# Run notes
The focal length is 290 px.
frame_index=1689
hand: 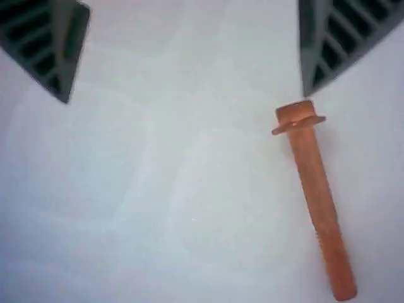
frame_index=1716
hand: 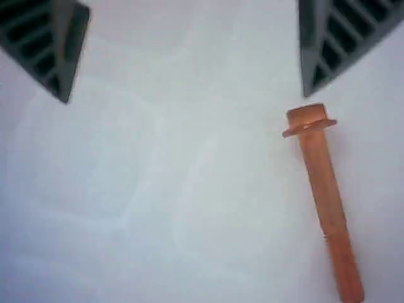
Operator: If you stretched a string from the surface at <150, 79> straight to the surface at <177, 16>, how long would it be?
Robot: approximately 5.1 centimetres
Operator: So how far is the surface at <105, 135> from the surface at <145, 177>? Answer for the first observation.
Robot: approximately 4.7 centimetres
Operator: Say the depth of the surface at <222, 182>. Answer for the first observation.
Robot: approximately 23.9 centimetres
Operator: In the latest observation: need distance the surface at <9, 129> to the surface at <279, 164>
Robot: approximately 21.8 centimetres
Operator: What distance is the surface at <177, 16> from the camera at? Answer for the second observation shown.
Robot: approximately 21.9 centimetres
